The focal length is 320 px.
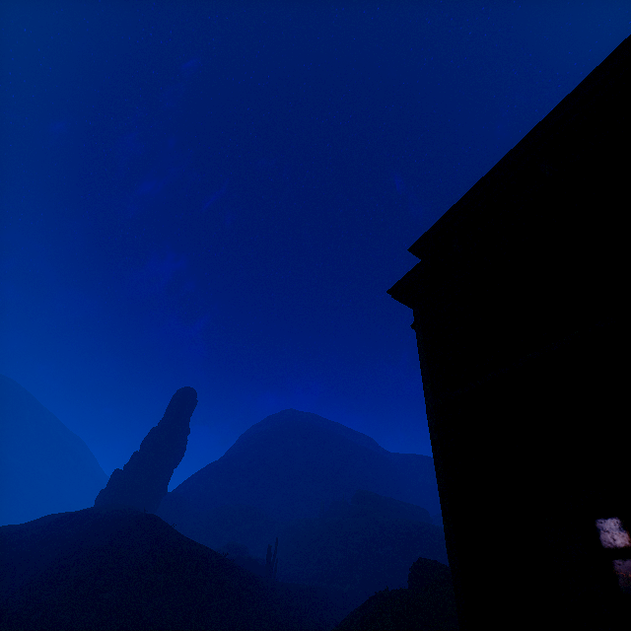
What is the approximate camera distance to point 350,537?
54562mm

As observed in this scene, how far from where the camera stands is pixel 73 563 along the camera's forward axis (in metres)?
32.1

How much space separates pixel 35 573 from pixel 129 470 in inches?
1187

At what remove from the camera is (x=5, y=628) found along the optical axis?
25188 mm

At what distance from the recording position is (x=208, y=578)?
31.2 metres

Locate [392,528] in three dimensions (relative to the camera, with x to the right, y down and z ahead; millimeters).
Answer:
(13339, 36788, 54375)

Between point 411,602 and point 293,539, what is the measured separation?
4918cm

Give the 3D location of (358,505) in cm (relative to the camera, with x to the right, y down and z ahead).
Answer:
(868, 3842, 6388)

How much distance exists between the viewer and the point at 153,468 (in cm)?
6359

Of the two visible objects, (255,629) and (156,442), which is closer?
(255,629)

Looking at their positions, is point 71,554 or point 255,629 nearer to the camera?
point 255,629

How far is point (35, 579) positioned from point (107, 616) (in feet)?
37.6

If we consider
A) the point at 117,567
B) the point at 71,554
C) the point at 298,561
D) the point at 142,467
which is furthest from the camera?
the point at 142,467

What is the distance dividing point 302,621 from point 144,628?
16.6 m

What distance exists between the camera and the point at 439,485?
459 centimetres

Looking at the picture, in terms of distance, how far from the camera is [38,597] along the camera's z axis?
1105 inches

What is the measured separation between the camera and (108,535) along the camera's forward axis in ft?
124

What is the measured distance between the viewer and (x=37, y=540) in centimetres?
4103

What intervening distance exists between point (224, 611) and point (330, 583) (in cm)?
2422

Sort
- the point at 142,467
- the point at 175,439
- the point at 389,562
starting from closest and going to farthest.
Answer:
the point at 389,562
the point at 142,467
the point at 175,439

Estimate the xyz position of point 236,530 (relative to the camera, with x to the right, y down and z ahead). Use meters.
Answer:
(-16.82, 45.66, 66.88)

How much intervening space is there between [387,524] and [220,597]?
116 feet

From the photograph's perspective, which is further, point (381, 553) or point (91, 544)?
point (381, 553)
